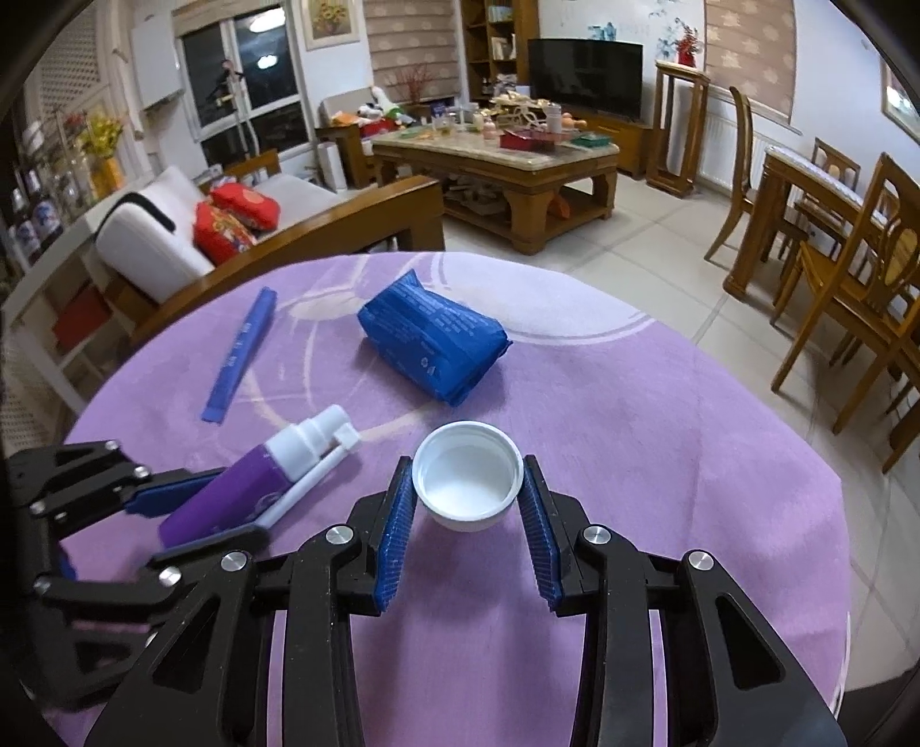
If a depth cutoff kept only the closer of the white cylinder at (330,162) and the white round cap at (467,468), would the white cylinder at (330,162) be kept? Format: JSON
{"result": "no"}
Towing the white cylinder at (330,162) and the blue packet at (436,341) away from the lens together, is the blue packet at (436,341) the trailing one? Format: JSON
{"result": "yes"}
